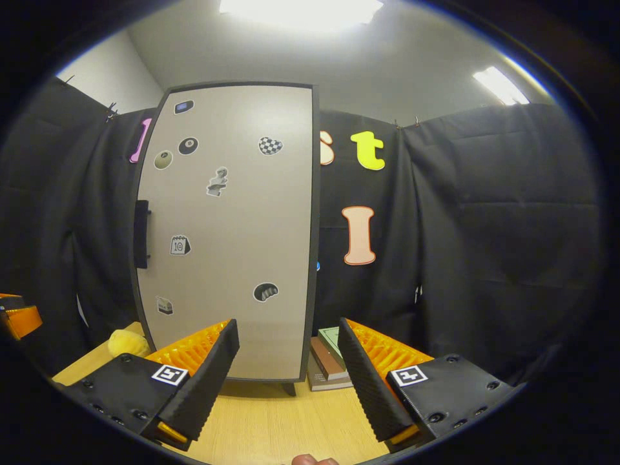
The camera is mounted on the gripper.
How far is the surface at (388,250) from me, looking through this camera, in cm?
~91.2 centimetres.
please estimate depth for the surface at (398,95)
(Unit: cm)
~88.5 centimetres.
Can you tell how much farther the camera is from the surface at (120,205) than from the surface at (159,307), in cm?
~34.0 centimetres.
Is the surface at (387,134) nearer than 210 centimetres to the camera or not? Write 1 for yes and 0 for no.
1
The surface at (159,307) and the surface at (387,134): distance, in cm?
~131.3 centimetres.
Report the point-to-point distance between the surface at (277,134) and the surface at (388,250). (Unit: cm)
~76.6 centimetres.
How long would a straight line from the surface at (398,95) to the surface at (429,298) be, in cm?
~123.2 centimetres.
